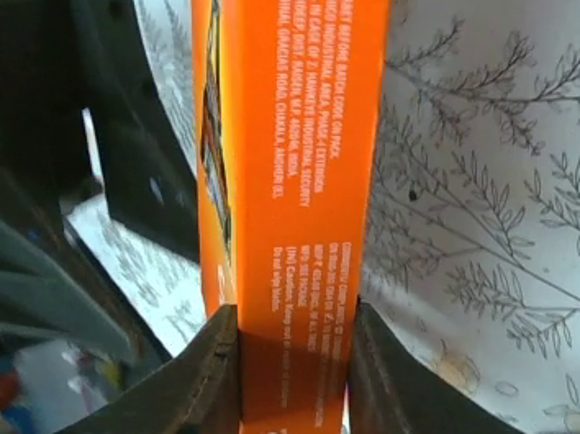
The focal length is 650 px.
* **the pack @ <295, 81> observed depth:** 9.9 centimetres
* **line length the pack @ <295, 81> to the spot at pixel <276, 184>:** 1.8 centimetres
* **est. distance the spot at pixel <177, 215> to the spot at pixel <269, 123>:** 15.8 centimetres
* **the spot at pixel <166, 133> distance from lens:** 25.1 centimetres
* **the spot at pixel <276, 184> vs the spot at pixel <95, 348> farther:** the spot at pixel <95, 348>
* **camera distance difference the spot at pixel <361, 375> vs the spot at pixel <387, 429>:** 2.9 centimetres
* **the spot at pixel <361, 375> distance from the spot at pixel <166, 133>:** 16.8 centimetres
* **the spot at pixel <269, 123> camera depth:** 10.2 centimetres
